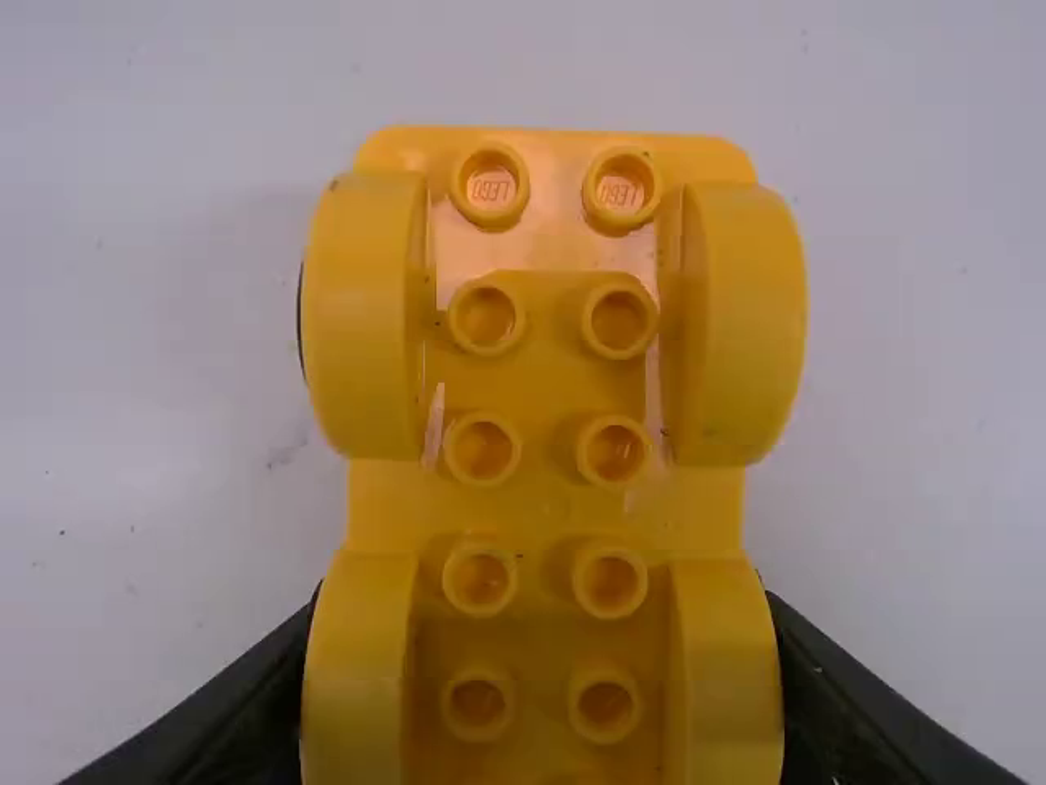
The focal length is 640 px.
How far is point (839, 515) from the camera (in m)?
0.12
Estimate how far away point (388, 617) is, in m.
0.07
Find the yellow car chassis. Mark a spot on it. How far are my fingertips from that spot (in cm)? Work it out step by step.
Where the fingertips would meet: pixel (540, 630), depth ≈ 9.5 cm
Yellow car chassis: pixel (548, 524), depth ≈ 8.0 cm
Forward = object depth - fingertip depth = 8.0 - 9.5 = -1.5 cm
Right of the fingertips ≈ 0.1 cm
Down from the fingertips ≈ -1.9 cm
Distance = sqrt(forward^2 + right^2 + down^2) = sqrt((-1.5)^2 + 0.1^2 + (-1.9)^2) = 2.4 cm
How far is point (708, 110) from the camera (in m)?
0.12
